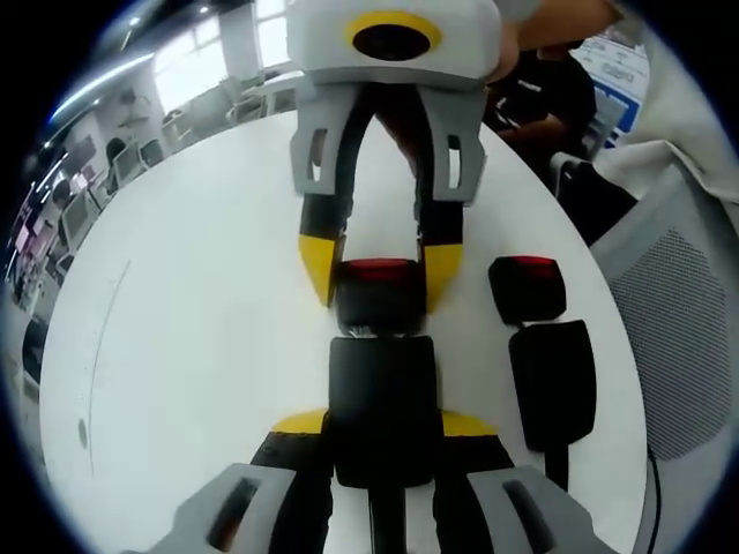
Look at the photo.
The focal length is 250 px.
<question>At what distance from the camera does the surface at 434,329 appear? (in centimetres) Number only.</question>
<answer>15</answer>
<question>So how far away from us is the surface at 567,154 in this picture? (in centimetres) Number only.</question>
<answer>51</answer>
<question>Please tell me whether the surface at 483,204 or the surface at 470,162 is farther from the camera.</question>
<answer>surface at 483,204</answer>
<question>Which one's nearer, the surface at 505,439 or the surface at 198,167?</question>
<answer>surface at 505,439</answer>
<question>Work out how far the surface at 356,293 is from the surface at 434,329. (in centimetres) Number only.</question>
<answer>6</answer>
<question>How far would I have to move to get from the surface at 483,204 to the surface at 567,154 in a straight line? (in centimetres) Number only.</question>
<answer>67</answer>
